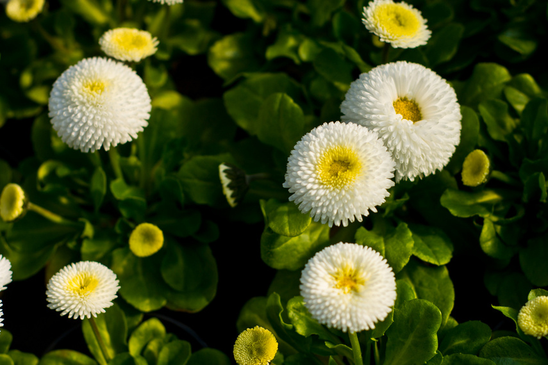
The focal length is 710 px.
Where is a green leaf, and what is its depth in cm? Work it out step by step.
Pixel: (140, 279)
Edge pixels: (118, 248), (159, 307)
Size in the image = √((159 − 118)² + (307 − 248)²) = 72 px
True size ≈ 2.8 cm
Distance = focal length × true size ÷ size in the image = 710 × 2.8 ÷ 72 = 27.6 cm
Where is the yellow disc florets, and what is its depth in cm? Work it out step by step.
Pixel: (255, 347)
Edge pixels: (234, 355), (275, 340)
Size in the image = √((275 − 234)² + (355 − 340)²) = 44 px
True size ≈ 1.4 cm
Distance = focal length × true size ÷ size in the image = 710 × 1.4 ÷ 44 = 22.6 cm
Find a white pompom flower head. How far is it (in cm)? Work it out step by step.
Pixel: (407, 116)
Edge pixels: (362, 73), (449, 158)
Size in the image = √((449 − 362)² + (158 − 73)²) = 122 px
True size ≈ 4.0 cm
Distance = focal length × true size ÷ size in the image = 710 × 4.0 ÷ 122 = 23.3 cm
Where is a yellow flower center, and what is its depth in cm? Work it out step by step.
Pixel: (338, 167)
Edge pixels: (319, 176), (358, 158)
Size in the image = √((358 − 319)² + (176 − 158)²) = 43 px
True size ≈ 1.3 cm
Distance = focal length × true size ÷ size in the image = 710 × 1.3 ÷ 43 = 21.5 cm
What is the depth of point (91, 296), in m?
0.218
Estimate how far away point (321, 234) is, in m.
0.259
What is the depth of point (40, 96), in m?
0.321
